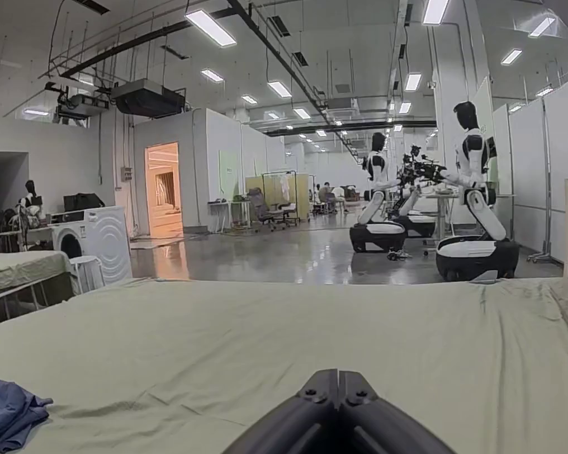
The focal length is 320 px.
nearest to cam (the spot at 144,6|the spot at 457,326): the spot at 457,326
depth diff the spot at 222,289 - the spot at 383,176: -2.69 metres
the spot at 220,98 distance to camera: 8.86 metres
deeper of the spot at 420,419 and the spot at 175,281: the spot at 175,281
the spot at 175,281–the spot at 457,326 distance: 1.14 metres
